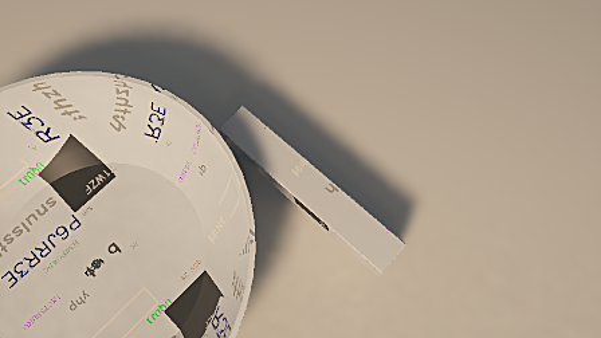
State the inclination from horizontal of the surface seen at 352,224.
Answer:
0 degrees
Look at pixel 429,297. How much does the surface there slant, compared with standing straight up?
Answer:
90 degrees
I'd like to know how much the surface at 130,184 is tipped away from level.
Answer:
0 degrees
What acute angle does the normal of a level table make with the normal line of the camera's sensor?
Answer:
17 degrees
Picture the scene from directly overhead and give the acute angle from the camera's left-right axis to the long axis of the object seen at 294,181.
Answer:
43 degrees
